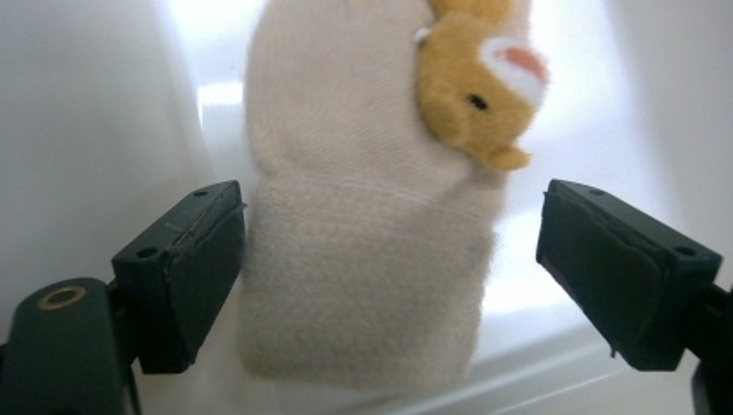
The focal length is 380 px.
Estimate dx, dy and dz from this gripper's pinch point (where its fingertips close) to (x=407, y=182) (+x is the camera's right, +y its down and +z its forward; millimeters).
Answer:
(3, -15, 12)

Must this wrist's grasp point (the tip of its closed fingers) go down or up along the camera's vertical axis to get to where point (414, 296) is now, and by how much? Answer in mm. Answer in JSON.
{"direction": "down", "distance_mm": 23}

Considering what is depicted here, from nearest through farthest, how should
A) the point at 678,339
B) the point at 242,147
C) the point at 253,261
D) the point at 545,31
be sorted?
the point at 678,339 → the point at 253,261 → the point at 242,147 → the point at 545,31

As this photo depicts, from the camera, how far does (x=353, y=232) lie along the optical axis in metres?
0.113

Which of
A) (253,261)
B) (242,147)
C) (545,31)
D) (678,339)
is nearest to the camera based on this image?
(678,339)

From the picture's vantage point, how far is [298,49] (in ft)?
0.405

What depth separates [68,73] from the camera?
13.0 cm

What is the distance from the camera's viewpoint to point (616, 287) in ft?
0.249

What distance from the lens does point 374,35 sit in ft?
0.417

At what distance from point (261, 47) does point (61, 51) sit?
0.073 metres

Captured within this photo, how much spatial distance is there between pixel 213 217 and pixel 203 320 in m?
0.023

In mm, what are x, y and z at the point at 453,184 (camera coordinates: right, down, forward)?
(31, -8, 131)

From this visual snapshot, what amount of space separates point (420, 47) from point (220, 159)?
0.082 m

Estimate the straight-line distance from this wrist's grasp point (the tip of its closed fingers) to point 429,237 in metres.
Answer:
0.015

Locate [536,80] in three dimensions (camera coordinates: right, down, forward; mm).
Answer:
(59, -43, 128)

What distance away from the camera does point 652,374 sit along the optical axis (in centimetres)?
15.3

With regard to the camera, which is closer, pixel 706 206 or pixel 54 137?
pixel 54 137

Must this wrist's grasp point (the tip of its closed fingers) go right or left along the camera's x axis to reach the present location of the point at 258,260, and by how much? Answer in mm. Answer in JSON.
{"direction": "left", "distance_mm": 43}

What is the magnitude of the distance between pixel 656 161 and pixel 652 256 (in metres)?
0.119

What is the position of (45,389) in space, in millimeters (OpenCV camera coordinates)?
(-41, 24, 48)

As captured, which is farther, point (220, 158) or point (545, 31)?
point (545, 31)

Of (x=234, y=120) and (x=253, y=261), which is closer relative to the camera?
(x=253, y=261)

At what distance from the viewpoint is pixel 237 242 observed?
102mm

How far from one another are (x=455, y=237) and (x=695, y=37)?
0.148m

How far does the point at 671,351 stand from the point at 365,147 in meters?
0.091

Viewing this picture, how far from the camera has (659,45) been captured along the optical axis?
162mm

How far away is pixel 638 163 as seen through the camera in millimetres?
158
